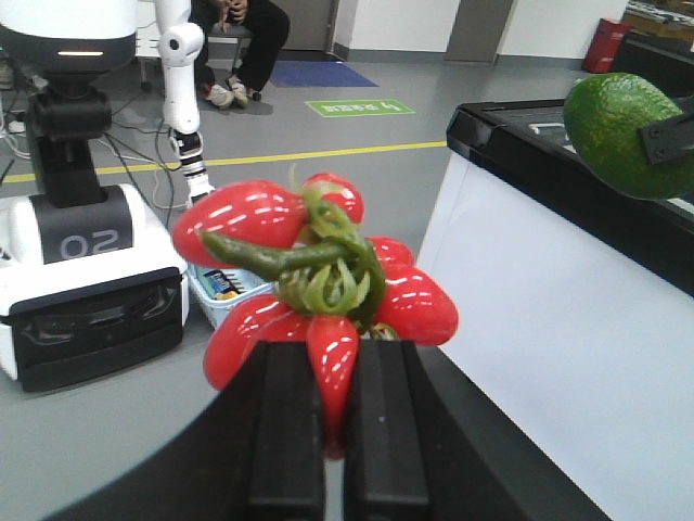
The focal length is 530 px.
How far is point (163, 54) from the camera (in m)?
1.301
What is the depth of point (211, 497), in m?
0.069
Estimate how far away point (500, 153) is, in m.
0.971
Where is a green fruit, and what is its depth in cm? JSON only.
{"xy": [611, 105], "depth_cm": 29.4}
